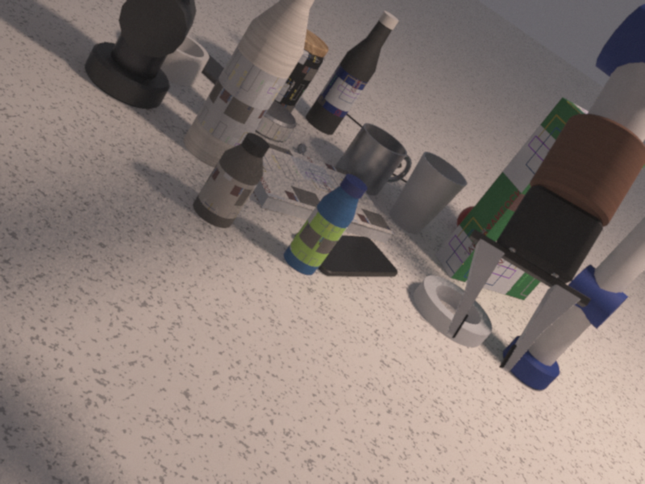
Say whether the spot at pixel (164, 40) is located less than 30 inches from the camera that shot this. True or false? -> False.
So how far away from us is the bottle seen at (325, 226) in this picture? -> About 36.4 inches.
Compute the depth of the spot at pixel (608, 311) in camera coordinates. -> About 39.4 inches.
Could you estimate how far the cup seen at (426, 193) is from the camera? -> About 48.1 inches.
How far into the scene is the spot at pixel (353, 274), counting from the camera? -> About 40.3 inches.
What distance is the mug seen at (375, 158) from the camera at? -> About 49.6 inches.
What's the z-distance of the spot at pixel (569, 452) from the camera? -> About 38.8 inches.
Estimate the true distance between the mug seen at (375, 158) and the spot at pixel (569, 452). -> About 20.9 inches.
